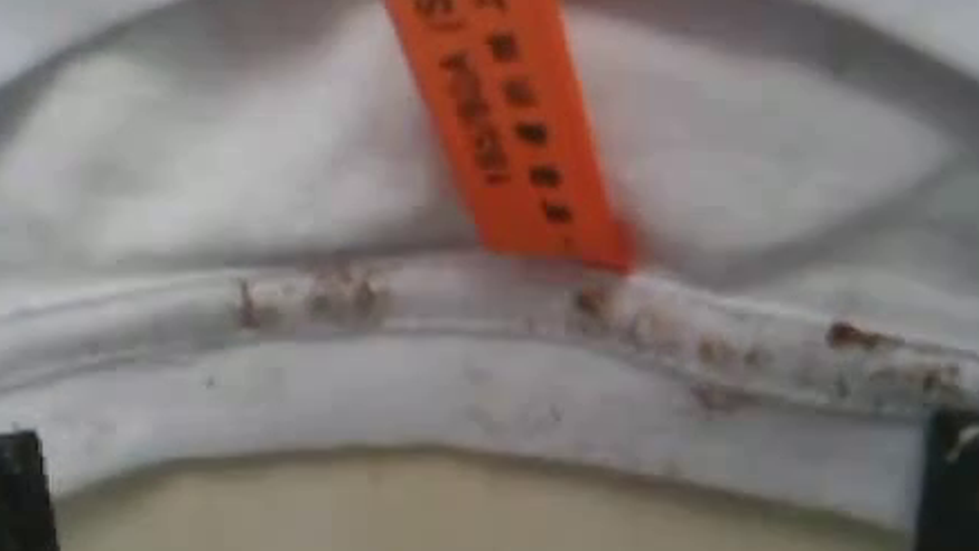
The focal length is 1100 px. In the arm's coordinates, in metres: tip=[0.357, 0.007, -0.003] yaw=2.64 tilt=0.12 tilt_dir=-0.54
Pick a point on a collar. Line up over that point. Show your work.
Collar: pixel (431, 370)
Spot straight below the gripper: (497, 438)
Offset right in the image ≈ -0.008 m
Offset up in the image ≈ 0.009 m
Image right, in the arm's axes = (cos(yaw), sin(yaw)) = (cos(2.64), sin(2.64)) = (-0.877, 0.481)
Image up, in the arm's axes = (-sin(yaw), cos(yaw)) = (-0.481, -0.877)
Move = offset right * image right + offset up * image up = -0.008 * (-0.877, 0.481) + 0.009 * (-0.481, -0.877) = (0.003, -0.012) m
New position = tip + move = (0.357, 0.007) + (0.003, -0.012) = (0.360, -0.005) m
Length of the move = sqrt(0.003^2 + (-0.012)^2) = 0.012 m
Lined up before moving (within 0.02 m)? 0.012 < 0.02, so yes
